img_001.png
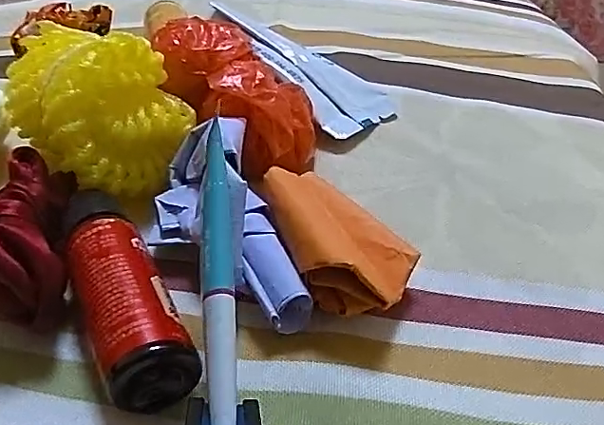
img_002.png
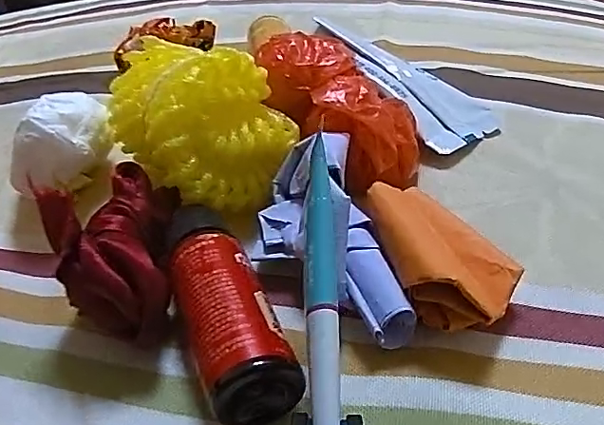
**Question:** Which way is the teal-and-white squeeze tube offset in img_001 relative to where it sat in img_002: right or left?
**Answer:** left

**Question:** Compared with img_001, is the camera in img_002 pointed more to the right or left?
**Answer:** left

